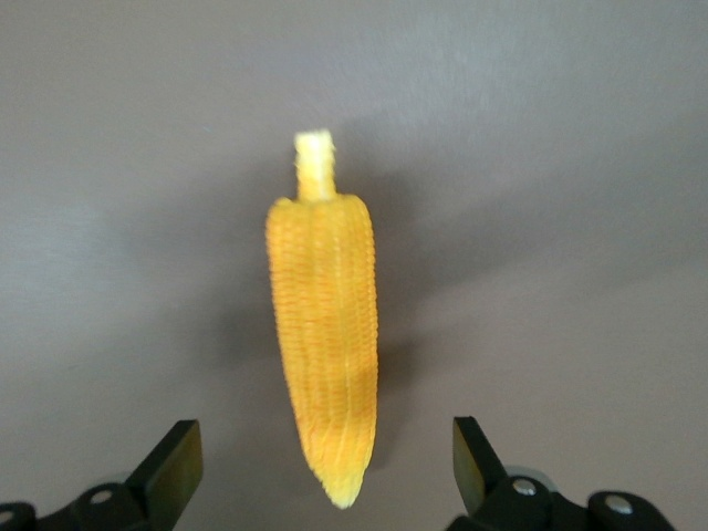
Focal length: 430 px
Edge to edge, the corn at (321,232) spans 5.1 cm.
